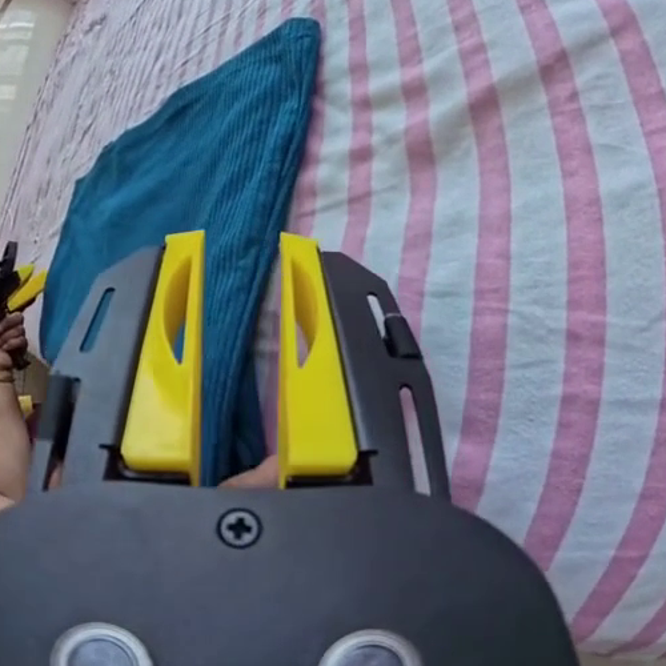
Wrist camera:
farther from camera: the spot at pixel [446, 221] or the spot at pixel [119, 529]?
the spot at pixel [446, 221]

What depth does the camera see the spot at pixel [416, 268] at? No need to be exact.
19 centimeters

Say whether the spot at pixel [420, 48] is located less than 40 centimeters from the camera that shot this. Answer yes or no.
yes

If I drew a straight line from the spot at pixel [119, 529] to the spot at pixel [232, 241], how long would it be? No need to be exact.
22 centimeters

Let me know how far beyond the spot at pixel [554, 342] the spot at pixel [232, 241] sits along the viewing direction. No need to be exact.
10 centimeters

